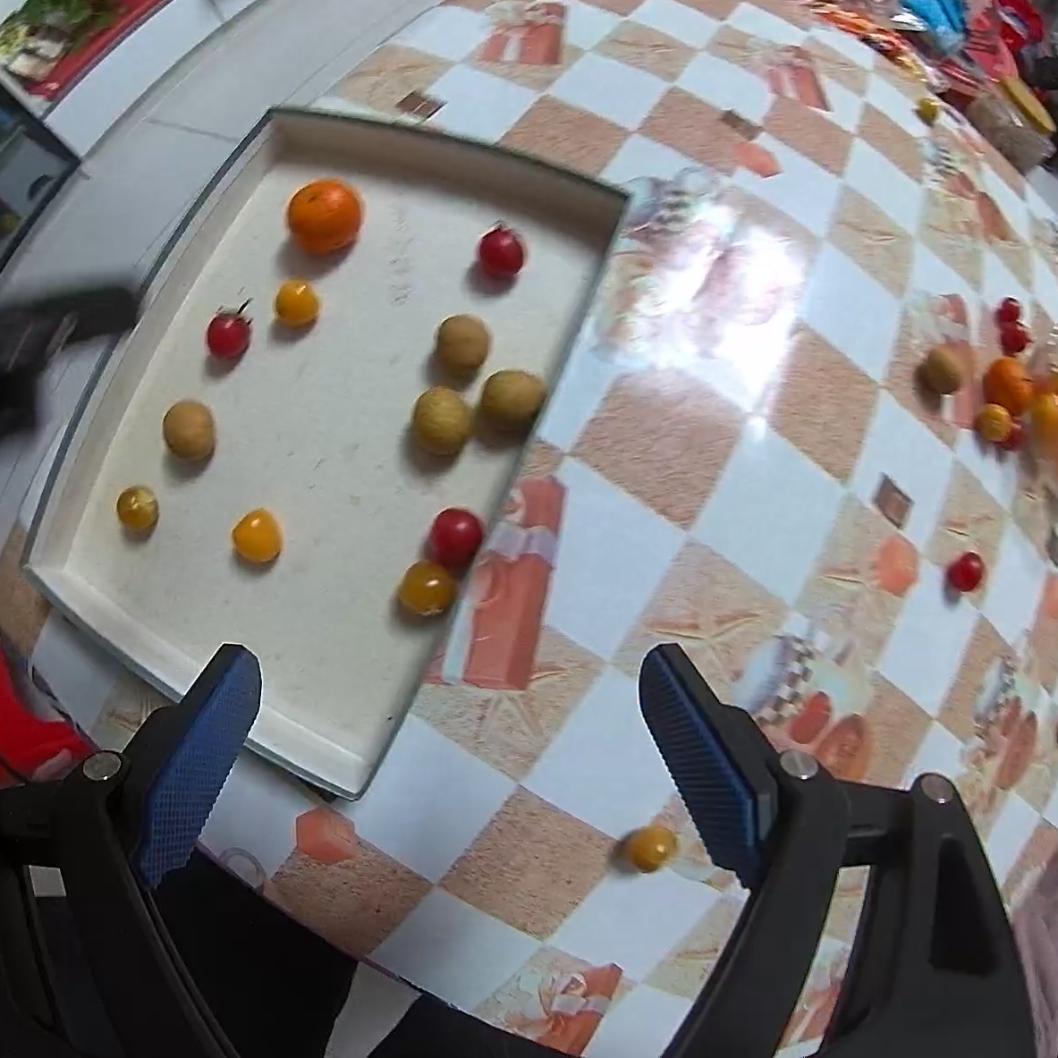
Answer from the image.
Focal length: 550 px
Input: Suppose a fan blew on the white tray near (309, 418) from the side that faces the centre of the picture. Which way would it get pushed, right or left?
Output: left
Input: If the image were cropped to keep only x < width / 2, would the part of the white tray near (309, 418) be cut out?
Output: no
